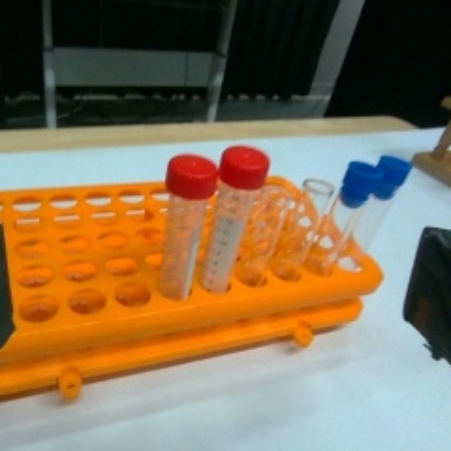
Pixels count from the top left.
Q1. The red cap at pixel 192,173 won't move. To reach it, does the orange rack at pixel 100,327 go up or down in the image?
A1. up

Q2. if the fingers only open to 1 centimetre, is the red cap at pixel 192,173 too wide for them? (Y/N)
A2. Y

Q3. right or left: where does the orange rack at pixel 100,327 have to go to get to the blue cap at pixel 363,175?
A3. right

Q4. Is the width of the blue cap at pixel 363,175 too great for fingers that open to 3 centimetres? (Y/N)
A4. N

